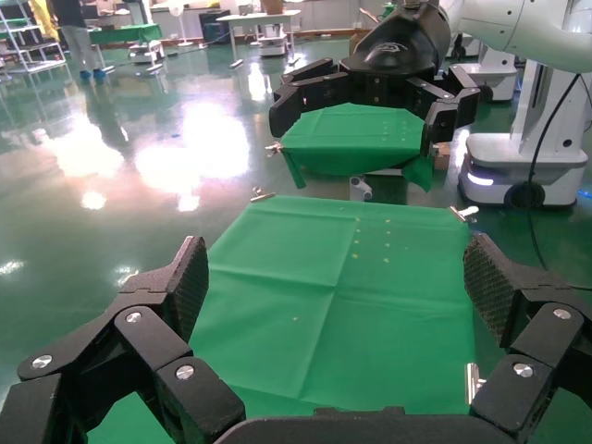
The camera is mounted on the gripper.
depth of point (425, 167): 1.8 m
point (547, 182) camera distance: 2.6 m
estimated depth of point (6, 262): 2.4 m
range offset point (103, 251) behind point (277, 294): 1.6 m
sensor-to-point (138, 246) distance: 2.5 m
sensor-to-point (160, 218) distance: 2.7 m
